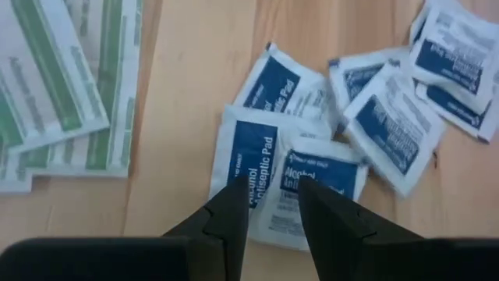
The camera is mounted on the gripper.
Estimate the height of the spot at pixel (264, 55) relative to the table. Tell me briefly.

It's 0.0in up.

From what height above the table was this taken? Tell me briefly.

The camera is at 4.4in.

